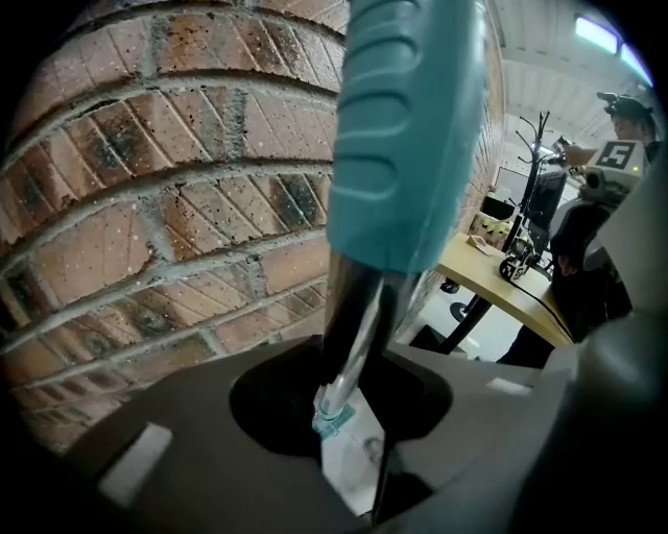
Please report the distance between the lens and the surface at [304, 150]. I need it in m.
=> Depth: 0.106m.
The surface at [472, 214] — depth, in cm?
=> Looks like 103.4cm.
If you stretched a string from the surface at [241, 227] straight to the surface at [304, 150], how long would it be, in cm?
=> The distance is about 7.7cm.
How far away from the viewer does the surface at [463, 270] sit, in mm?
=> 442mm from the camera.
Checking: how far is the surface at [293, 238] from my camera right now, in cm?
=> About 14.0cm.
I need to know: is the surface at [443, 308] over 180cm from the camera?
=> No.
